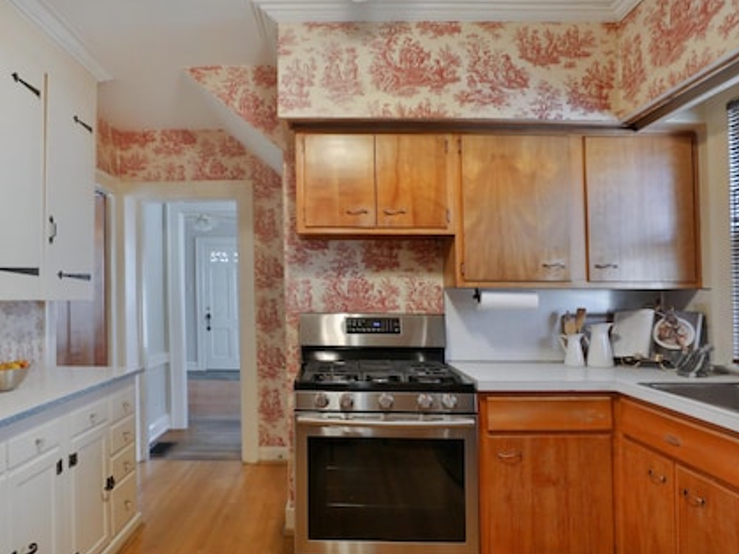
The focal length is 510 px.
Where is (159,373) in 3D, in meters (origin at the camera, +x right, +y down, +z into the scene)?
(-1.94, 0.89, 4.46)

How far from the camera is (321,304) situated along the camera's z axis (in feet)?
8.87

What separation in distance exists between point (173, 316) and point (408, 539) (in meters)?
3.28

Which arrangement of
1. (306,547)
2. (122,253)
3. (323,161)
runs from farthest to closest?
1. (122,253)
2. (323,161)
3. (306,547)

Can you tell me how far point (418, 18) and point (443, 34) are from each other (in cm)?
14

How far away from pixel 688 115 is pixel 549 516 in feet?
6.17

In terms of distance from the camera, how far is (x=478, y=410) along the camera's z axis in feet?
7.12

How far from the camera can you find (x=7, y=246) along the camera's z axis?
1952mm

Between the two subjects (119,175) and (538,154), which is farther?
(119,175)

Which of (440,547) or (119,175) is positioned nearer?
(440,547)

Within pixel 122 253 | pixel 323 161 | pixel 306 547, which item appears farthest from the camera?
pixel 122 253

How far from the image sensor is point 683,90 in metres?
2.25

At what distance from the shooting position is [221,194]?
369cm

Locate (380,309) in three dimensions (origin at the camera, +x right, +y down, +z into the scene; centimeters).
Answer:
(4, 18, 272)

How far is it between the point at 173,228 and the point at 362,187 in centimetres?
296

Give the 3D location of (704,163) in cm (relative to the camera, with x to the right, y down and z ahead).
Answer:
(156, -53, 265)

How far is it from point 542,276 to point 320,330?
1120 millimetres

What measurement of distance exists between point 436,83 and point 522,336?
4.43ft

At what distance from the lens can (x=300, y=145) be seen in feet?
8.08

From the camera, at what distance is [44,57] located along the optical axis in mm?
2273

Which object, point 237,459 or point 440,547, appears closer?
point 440,547

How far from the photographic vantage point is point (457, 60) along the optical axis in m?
2.50

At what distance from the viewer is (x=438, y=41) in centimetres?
250
